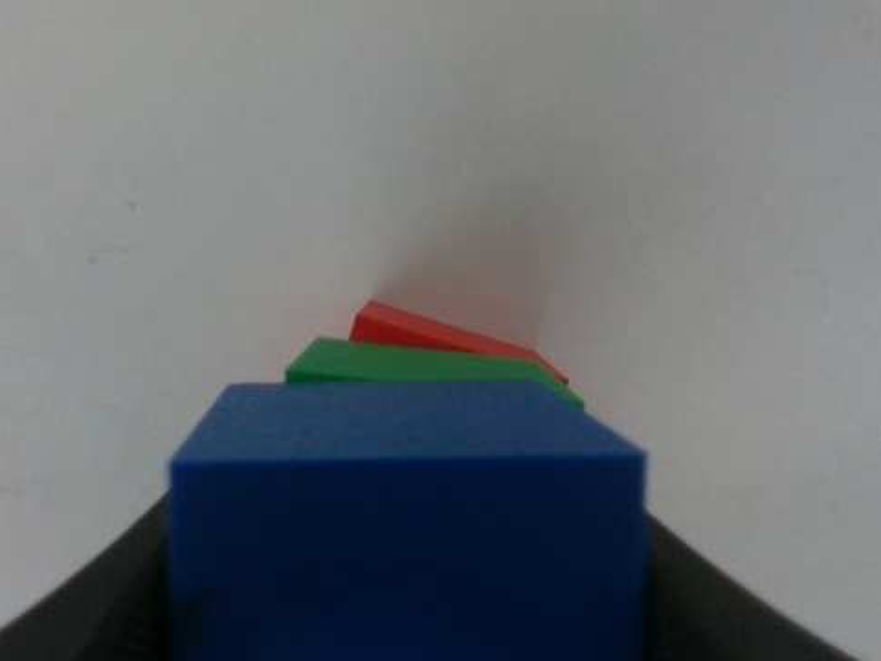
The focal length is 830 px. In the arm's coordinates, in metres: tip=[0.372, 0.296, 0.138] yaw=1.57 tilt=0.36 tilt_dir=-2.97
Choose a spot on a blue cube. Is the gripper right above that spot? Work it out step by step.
Blue cube: pixel (408, 516)
Where the gripper would land: (387, 558)
Gap right in the picture ≈ 0.003 m
Gap up in the picture ≈ 0.012 m
Picture right, in the arm's axes = (cos(yaw), sin(yaw)) = (cos(1.57), sin(1.57)) = (0.001, 1.000)
Picture up, in the arm's axes = (-sin(yaw), cos(yaw)) = (-1.000, 0.001)
Move = gap right · picture right + gap up · picture up = 0.003 · (0.001, 1.000) + 0.012 · (-1.000, 0.001) = (-0.012, 0.003) m
Goal = tip + move = (0.372, 0.296) + (-0.012, 0.003) = (0.360, 0.299) m
Length of the move = √((-0.012)² + 0.003²) = 0.012 m
Lined up (within 0.02 m)? 0.012 < 0.02, so yes
